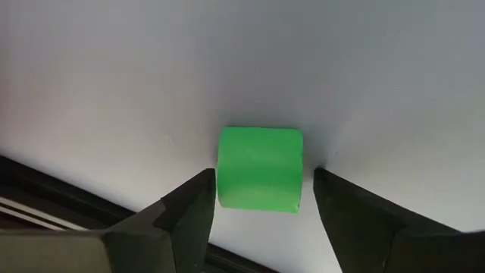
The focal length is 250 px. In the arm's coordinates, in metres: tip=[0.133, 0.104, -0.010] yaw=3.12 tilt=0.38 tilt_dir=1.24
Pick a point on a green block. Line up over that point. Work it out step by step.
Green block: at (260, 168)
Spot straight below the gripper: (267, 181)
Gap right in the picture ≈ -0.002 m
Gap up in the picture ≈ 0.020 m
Picture right, in the arm's axes = (cos(yaw), sin(yaw)) = (cos(3.12), sin(3.12)) = (-1.000, 0.022)
Picture up, in the arm's axes = (-sin(yaw), cos(yaw)) = (-0.022, -1.000)
Move = gap right × picture right + gap up × picture up = -0.002 × (-1.000, 0.022) + 0.020 × (-0.022, -1.000) = (0.002, -0.020) m
New position = tip + move = (0.133, 0.104) + (0.002, -0.020) = (0.135, 0.084) m
Distance to move = √(0.002² + (-0.020)²) = 0.02010 m
Already lined up (within 0.02 m)? 0.02010 ≥ 0.02, so no
